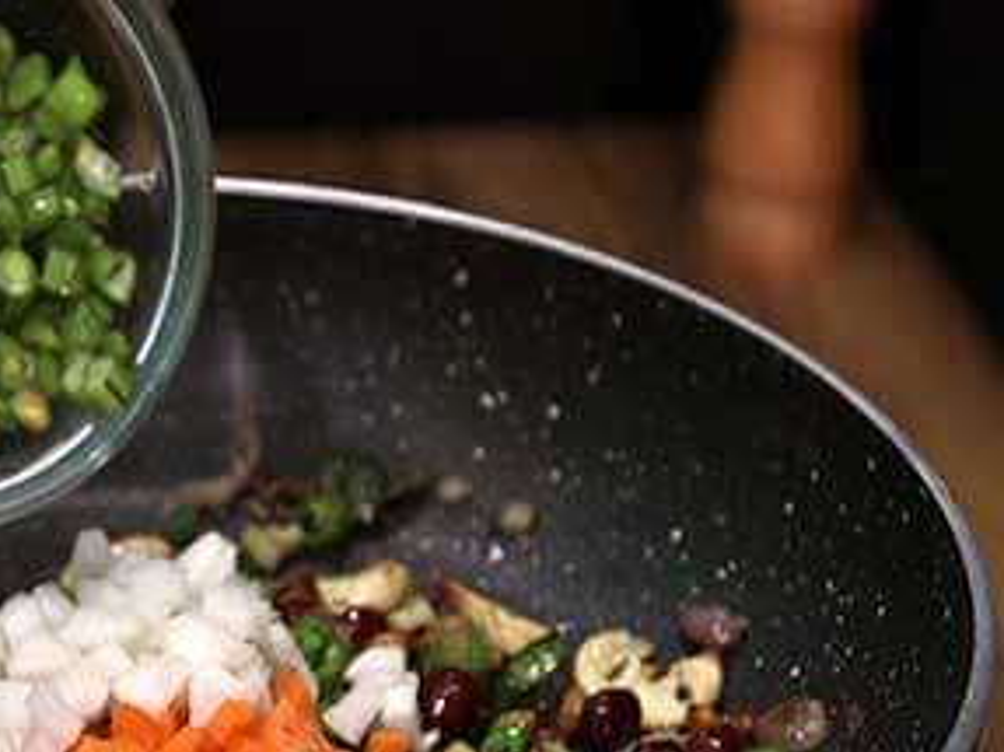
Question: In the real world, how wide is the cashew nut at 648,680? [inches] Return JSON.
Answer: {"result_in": 0.6}

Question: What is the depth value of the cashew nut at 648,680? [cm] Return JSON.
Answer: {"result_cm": 65.8}

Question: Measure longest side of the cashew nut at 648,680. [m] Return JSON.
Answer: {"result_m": 0.026}

